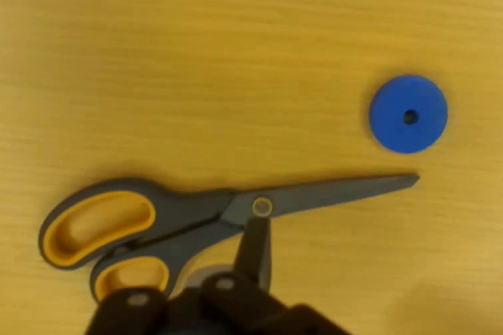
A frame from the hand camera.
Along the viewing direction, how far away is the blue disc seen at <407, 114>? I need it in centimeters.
It's about 24.0 cm away.
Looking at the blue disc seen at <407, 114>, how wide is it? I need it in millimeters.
Around 38 mm across.
